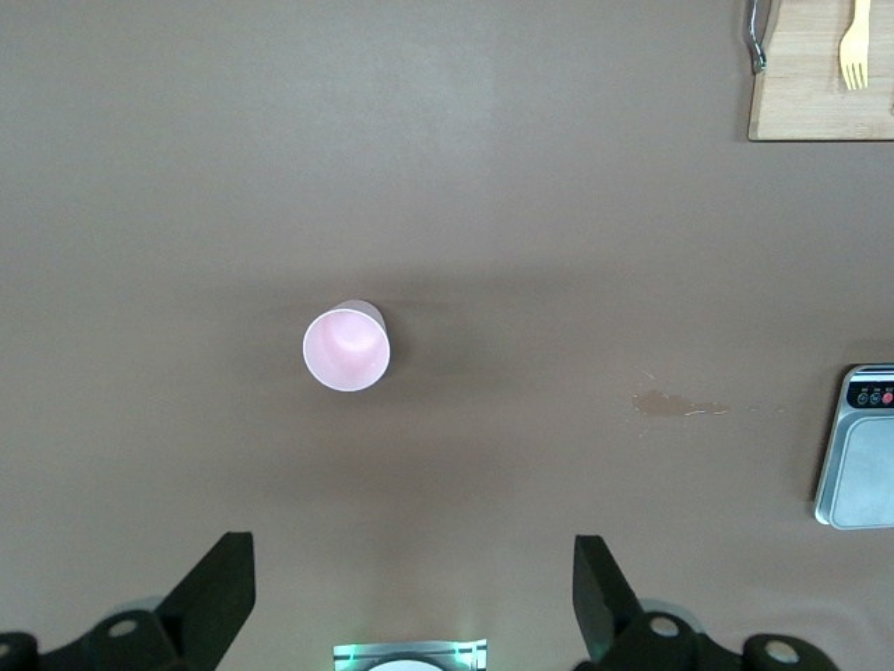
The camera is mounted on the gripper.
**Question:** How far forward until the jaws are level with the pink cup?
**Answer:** Approx. 390 millimetres.

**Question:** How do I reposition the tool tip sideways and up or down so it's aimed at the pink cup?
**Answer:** Move the gripper 98 millimetres left and 28 millimetres up.

